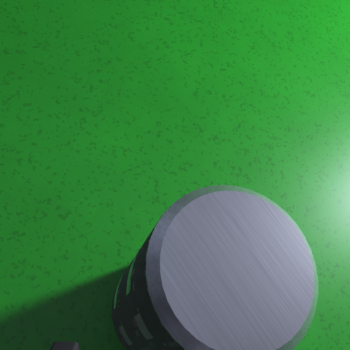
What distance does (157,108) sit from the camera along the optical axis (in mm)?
311

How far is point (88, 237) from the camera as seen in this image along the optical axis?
0.845ft

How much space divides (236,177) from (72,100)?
132 mm

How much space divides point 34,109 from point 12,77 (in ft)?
0.10

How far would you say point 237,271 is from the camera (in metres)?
0.14

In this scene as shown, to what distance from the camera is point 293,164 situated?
1.050 feet

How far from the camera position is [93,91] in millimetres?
303

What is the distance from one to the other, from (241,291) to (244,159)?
18.1cm

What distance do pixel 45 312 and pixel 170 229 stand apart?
0.429 feet

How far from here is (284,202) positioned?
304 mm

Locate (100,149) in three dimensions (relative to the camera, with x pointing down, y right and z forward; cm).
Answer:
(-1.7, -5.2, 28.5)

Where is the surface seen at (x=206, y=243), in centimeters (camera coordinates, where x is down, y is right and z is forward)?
(2.4, 1.1, 14.4)

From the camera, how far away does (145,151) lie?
0.29 metres

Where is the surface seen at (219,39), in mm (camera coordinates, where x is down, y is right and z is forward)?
(-118, 39, 356)

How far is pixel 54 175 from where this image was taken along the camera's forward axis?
0.883ft

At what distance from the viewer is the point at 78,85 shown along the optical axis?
0.30 meters
